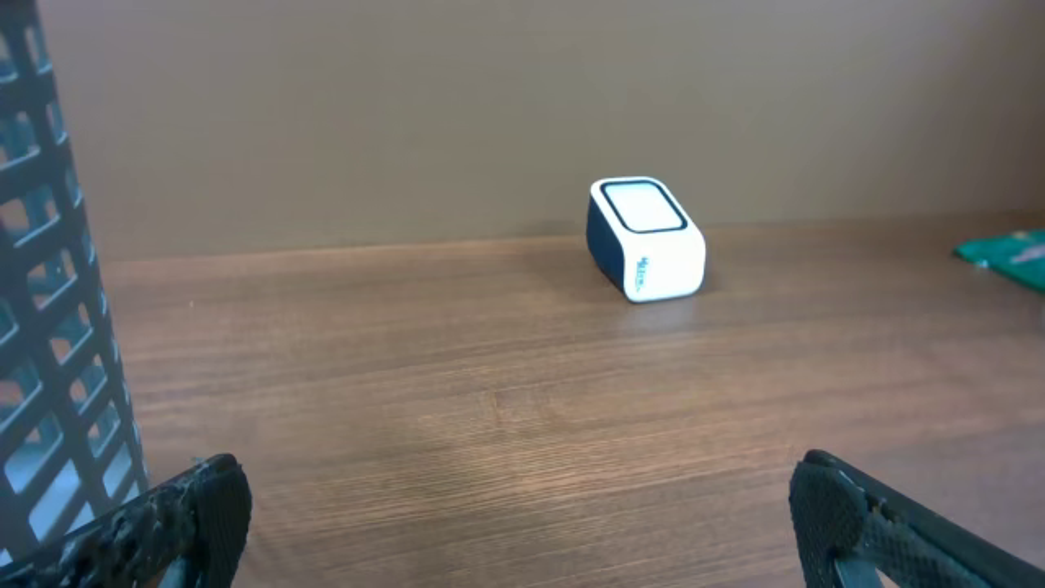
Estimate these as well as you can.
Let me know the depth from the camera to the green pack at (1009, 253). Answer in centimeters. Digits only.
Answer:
62.9
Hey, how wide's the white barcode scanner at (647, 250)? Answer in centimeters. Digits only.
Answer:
11.9
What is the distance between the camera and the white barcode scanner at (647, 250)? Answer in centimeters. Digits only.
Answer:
49.7
